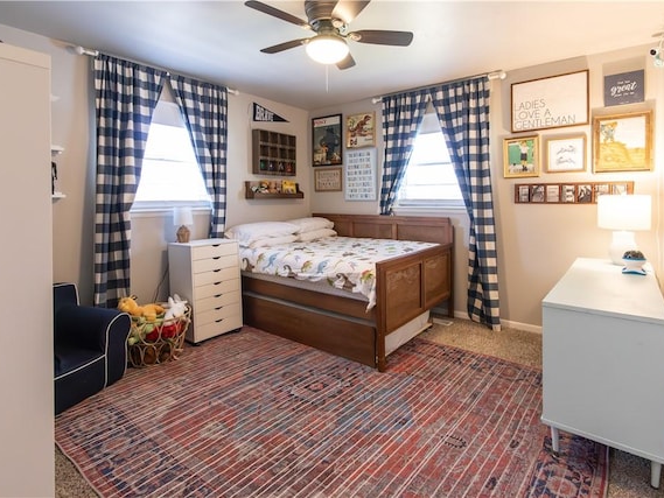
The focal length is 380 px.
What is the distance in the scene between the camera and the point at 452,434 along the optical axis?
197cm

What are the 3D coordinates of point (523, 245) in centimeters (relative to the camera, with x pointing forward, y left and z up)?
(344, -176, 3)

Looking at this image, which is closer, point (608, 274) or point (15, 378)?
point (15, 378)

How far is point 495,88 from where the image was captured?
345 centimetres

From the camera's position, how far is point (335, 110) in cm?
459

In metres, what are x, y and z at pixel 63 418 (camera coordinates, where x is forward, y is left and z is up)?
(2.15, 1.49, -0.94)

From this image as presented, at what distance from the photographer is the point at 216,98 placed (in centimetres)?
375

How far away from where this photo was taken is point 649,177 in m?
2.81

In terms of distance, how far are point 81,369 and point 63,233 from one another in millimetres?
1228

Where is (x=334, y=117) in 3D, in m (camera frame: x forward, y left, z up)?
(4.58, -0.03, 1.60)

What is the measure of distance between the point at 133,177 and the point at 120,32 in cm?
105

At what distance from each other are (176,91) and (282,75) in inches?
38.0

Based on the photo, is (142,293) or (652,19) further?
(142,293)

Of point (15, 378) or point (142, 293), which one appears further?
point (142, 293)

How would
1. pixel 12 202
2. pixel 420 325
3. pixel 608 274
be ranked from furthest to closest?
pixel 420 325, pixel 608 274, pixel 12 202

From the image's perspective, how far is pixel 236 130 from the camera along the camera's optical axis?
4052 mm

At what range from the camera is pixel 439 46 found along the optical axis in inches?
112

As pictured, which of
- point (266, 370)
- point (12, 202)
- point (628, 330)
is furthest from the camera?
point (266, 370)

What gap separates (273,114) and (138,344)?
9.48 feet

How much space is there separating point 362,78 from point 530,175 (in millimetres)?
1784

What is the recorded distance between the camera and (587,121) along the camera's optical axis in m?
3.01

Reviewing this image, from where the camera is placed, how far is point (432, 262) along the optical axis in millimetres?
3373

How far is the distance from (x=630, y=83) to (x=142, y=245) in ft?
13.7
